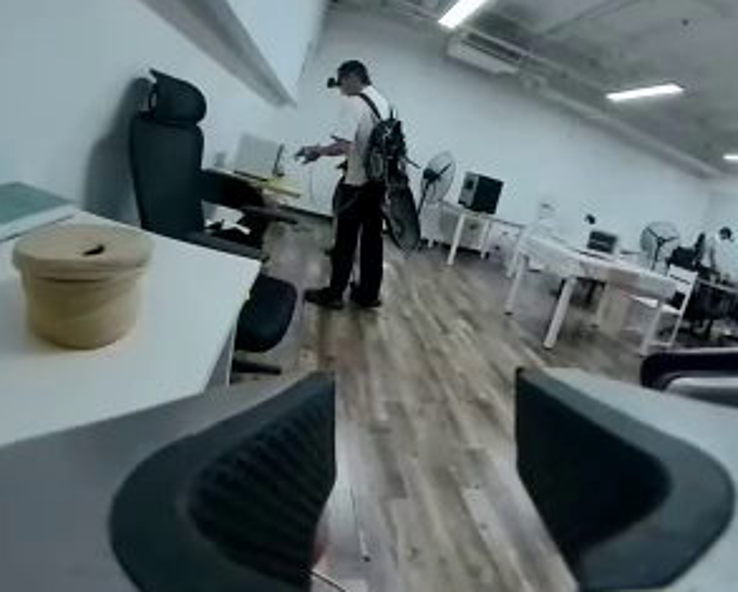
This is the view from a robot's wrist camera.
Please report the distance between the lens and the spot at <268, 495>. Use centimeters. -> 8 centimeters.
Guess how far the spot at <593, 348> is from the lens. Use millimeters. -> 3065 millimeters.
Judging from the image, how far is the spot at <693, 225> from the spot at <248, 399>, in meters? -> 7.21 meters.
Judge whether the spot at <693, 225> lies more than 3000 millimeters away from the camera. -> Yes.
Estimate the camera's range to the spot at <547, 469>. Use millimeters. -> 89 millimeters.
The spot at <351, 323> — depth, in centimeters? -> 259 centimeters.
